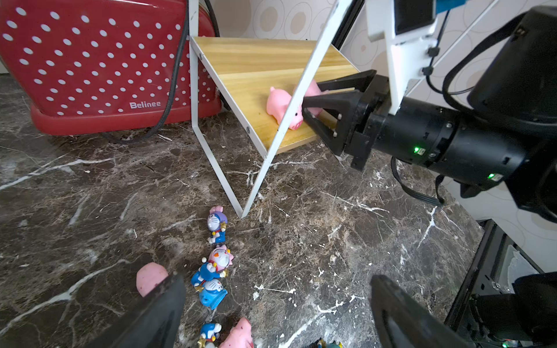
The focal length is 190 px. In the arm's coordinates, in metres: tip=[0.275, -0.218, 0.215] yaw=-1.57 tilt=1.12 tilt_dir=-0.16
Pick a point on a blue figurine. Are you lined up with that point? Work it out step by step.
Blue figurine: pixel (213, 293)
Going straight down, the gripper lands at: (227, 309)
Offset right in the image ≈ -0.022 m
Offset up in the image ≈ 0.014 m
Image right, in the arm's axes = (cos(yaw), sin(yaw)) = (cos(-1.57), sin(-1.57)) = (0.001, -1.000)
Image up, in the arm's axes = (-sin(yaw), cos(yaw)) = (1.000, 0.001)
Move = offset right × image right + offset up × image up = -0.022 × (0.001, -1.000) + 0.014 × (1.000, 0.001) = (0.014, 0.022) m
New position = tip + move = (0.275, -0.218) + (0.014, 0.022) = (0.289, -0.196) m
Length of the move = √(0.014² + 0.022²) = 0.026 m
Lined up (within 0.02 m)? 0.026 ≥ 0.02, so no
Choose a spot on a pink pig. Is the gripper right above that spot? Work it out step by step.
Pink pig: pixel (279, 97)
Going straight down, the gripper lands at: (227, 309)
Offset right in the image ≈ 0.010 m
Offset up in the image ≈ 0.175 m
Image right, in the arm's axes = (cos(yaw), sin(yaw)) = (cos(-1.57), sin(-1.57)) = (0.001, -1.000)
Image up, in the arm's axes = (-sin(yaw), cos(yaw)) = (1.000, 0.001)
Move = offset right × image right + offset up × image up = 0.010 × (0.001, -1.000) + 0.175 × (1.000, 0.001) = (0.175, -0.010) m
New position = tip + move = (0.275, -0.218) + (0.175, -0.010) = (0.450, -0.228) m
Length of the move = √(0.175² + (-0.010)²) = 0.175 m
Lined up (within 0.02 m)? 0.175 ≥ 0.02, so no
